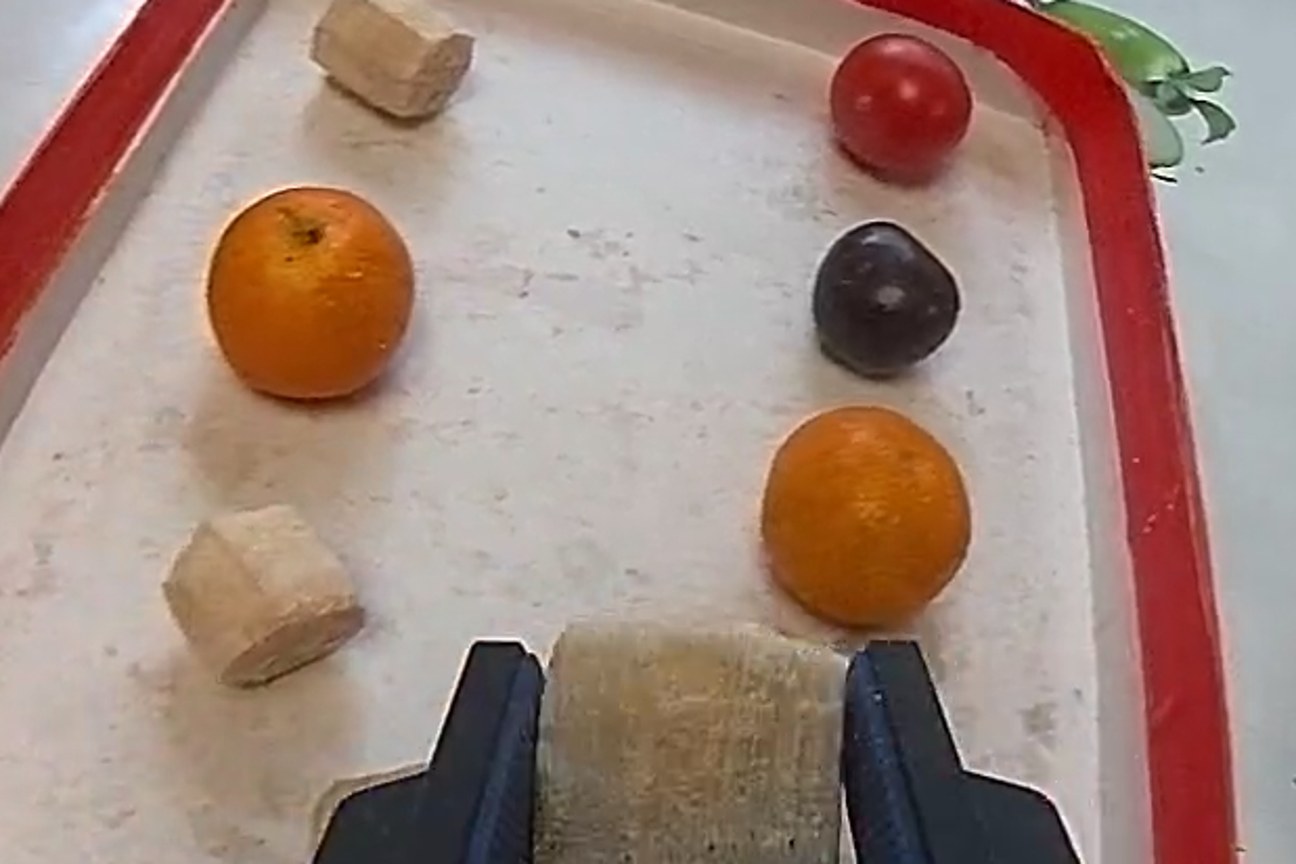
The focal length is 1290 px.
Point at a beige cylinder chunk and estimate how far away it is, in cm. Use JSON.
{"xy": [687, 802], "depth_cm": 10.9}
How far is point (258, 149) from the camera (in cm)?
24.4
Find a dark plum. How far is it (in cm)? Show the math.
Position in the image: (886, 300)
Edge pixels: (824, 357), (930, 250)
Apparent size = √((930 - 824)² + (357 - 250)²) = 151 px
True size ≈ 2.8 cm
Depth = focal length · true size / apparent size = 1290 · 2.8 / 151 = 23.9 cm
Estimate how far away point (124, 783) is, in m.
0.16
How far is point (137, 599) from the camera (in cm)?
17.9
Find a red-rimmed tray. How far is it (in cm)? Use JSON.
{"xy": [1175, 442], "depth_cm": 22.4}
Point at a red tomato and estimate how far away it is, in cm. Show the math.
Position in the image: (903, 107)
Edge pixels: (840, 63), (954, 152)
Apparent size = √((954 - 840)² + (152 - 63)²) = 145 px
True size ≈ 3.2 cm
Depth = focal length · true size / apparent size = 1290 · 3.2 / 145 = 28.5 cm
